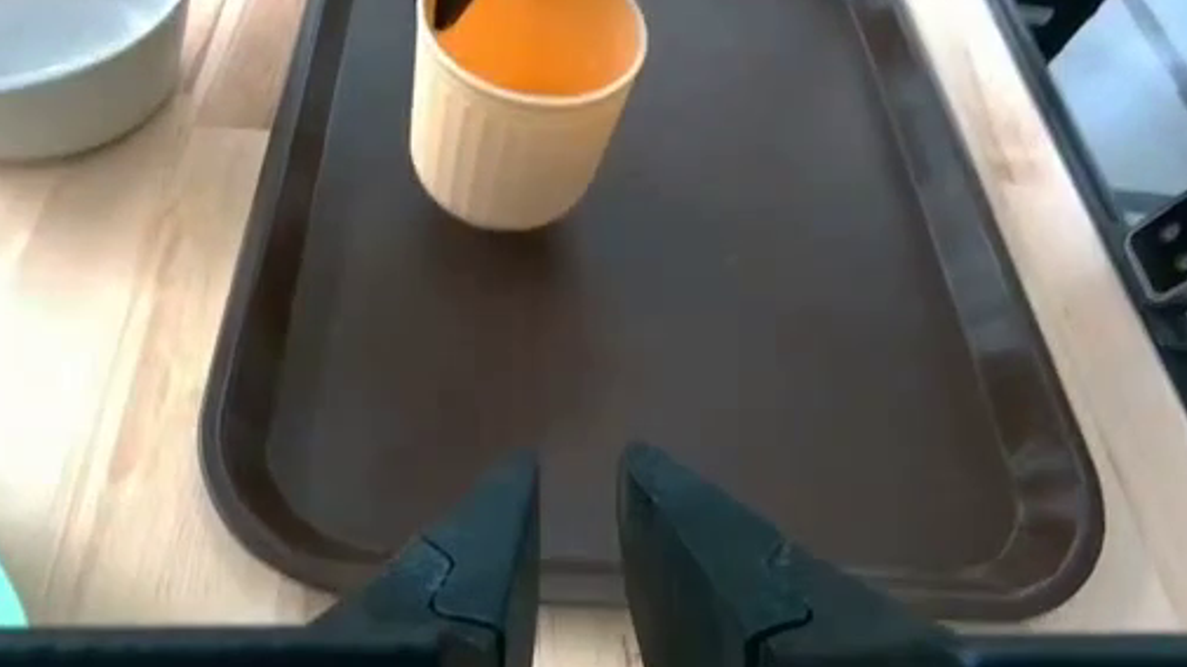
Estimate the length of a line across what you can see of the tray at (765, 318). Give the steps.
Physical span: about 35.2 cm
Opposite edges: (246, 244), (1014, 277)
Apparent span = sqrt((1014 - 246)^2 + (277 - 244)^2) = 769 px
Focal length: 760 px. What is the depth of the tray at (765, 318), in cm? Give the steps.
Depth = focal length * physical span / apparent span = 760 * 35.2 / 769 = 34.8 cm
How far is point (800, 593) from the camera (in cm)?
6.4
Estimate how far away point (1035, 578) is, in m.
0.286
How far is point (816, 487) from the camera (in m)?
0.314
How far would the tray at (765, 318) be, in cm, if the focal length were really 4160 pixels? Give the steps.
Depth = focal length * physical span / apparent span = 4160 * 35.2 / 769 = 190.4 cm
